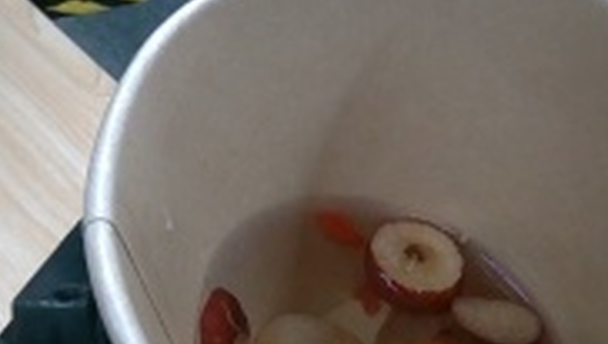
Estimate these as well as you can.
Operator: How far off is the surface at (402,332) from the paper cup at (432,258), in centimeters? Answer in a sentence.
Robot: Taking depth into account, the paper cup at (432,258) and the surface at (402,332) are 1.6 centimeters apart.
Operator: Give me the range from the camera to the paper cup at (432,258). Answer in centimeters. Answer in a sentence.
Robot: The paper cup at (432,258) appears at a camera distance of 12.9 centimeters.
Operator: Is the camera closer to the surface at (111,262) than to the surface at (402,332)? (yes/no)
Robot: Yes
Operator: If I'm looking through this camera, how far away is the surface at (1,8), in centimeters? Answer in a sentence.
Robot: In this image, the depth of the surface at (1,8) is roughly 56.3 centimeters.
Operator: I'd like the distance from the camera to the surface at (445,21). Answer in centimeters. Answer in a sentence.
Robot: Judging by eye, the surface at (445,21) is 10.8 centimeters from the camera.
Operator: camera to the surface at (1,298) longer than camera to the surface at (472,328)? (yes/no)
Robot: Yes
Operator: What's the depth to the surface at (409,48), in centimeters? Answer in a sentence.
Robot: The surface at (409,48) has a depth from the camera of 11.5 centimeters.
